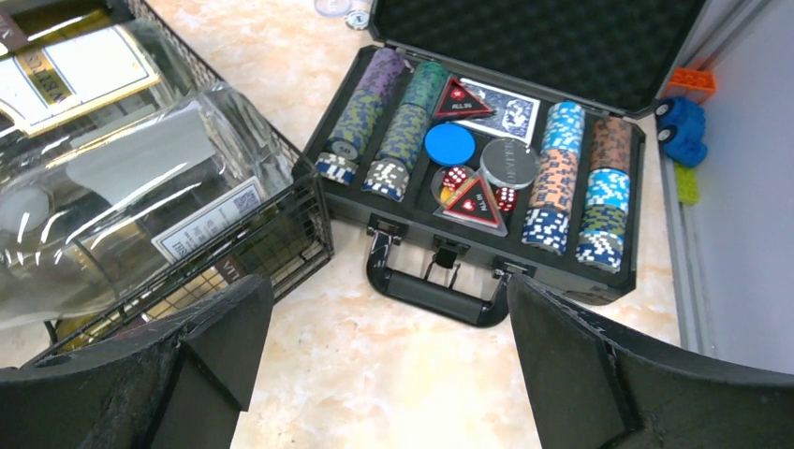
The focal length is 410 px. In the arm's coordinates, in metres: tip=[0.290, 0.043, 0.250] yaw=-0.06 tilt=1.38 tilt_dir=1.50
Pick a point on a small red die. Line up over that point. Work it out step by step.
Small red die: at (506, 194)
Going straight down, the gripper lands at: (373, 382)
Gap right in the image ≈ 0.121 m
Gap up in the image ≈ 0.162 m
Image right, in the arm's axes = (cos(yaw), sin(yaw)) = (cos(-0.06), sin(-0.06)) = (0.998, -0.060)
Image up, in the arm's axes = (-sin(yaw), cos(yaw)) = (0.060, 0.998)
Move = gap right × image right + gap up × image up = 0.121 × (0.998, -0.060) + 0.162 × (0.060, 0.998) = (0.130, 0.154) m
New position = tip + move = (0.290, 0.043) + (0.130, 0.154) = (0.420, 0.197) m
Length of the move = √(0.130² + 0.154²) = 0.202 m
Lined up before moving (within 0.02 m)? 0.202 ≥ 0.02, so no
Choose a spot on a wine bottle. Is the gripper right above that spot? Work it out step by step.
Wine bottle: at (83, 84)
Going straight down, the gripper lands at: (373, 382)
Gap right in the image ≈ -0.185 m
Gap up in the image ≈ 0.142 m
Image right, in the arm's axes = (cos(yaw), sin(yaw)) = (cos(-0.06), sin(-0.06)) = (0.998, -0.060)
Image up, in the arm's axes = (-sin(yaw), cos(yaw)) = (0.060, 0.998)
Move = gap right × image right + gap up × image up = -0.185 × (0.998, -0.060) + 0.142 × (0.060, 0.998) = (-0.176, 0.153) m
New position = tip + move = (0.290, 0.043) + (-0.176, 0.153) = (0.114, 0.196) m
Length of the move = √((-0.176)² + 0.153²) = 0.233 m
Lined up (within 0.02 m)? 0.233 ≥ 0.02, so no
